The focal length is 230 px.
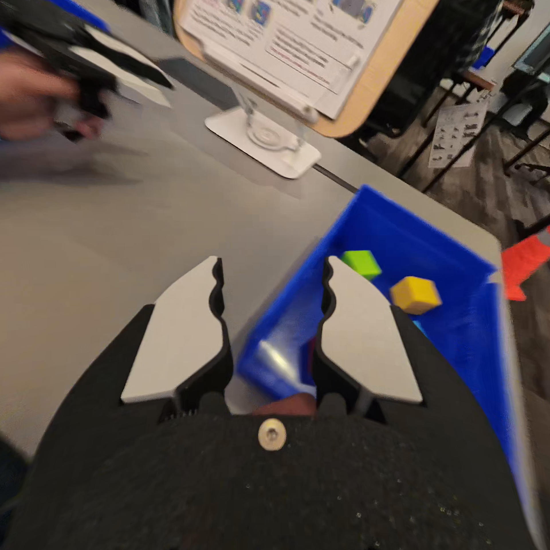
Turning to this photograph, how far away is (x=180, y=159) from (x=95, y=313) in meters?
0.292

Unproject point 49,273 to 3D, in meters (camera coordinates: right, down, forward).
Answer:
(-0.242, -0.001, 0.248)

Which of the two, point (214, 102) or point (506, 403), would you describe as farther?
point (214, 102)

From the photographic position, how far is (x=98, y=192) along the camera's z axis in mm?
320

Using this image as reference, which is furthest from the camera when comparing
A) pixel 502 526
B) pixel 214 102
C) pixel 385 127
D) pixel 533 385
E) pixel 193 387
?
pixel 385 127

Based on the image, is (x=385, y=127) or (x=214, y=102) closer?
(x=214, y=102)

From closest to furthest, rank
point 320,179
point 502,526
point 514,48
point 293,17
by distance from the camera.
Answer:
point 502,526
point 293,17
point 320,179
point 514,48

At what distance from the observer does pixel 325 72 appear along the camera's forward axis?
1.089 ft

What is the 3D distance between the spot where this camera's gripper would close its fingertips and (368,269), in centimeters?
22.4

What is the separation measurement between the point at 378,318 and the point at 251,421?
0.057 m

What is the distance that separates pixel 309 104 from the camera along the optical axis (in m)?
0.346

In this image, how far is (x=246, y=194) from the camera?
40.4 centimetres

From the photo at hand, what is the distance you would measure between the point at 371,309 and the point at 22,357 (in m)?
0.292

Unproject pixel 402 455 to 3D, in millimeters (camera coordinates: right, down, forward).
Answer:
(26, 36, 46)

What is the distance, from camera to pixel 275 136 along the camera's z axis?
0.517 meters

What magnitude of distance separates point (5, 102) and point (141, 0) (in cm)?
124.0

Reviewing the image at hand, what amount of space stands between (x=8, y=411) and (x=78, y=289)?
0.112 metres

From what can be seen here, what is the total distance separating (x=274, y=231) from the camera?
14.81 inches

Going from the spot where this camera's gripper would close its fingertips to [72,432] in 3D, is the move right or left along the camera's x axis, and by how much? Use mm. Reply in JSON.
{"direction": "left", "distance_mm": 45}

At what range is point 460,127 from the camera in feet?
5.732

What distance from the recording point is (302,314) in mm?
306

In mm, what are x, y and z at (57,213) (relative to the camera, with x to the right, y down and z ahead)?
(-270, -76, 286)

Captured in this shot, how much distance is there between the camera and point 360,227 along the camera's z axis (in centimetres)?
36.5

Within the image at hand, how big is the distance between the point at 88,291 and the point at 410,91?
189.5 cm

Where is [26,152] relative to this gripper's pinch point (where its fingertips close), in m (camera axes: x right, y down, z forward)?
(-0.344, -0.160, 0.176)

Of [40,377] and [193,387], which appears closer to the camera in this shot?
[193,387]

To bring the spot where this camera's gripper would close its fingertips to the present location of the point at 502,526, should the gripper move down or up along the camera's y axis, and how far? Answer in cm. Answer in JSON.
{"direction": "down", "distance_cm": 5.4}
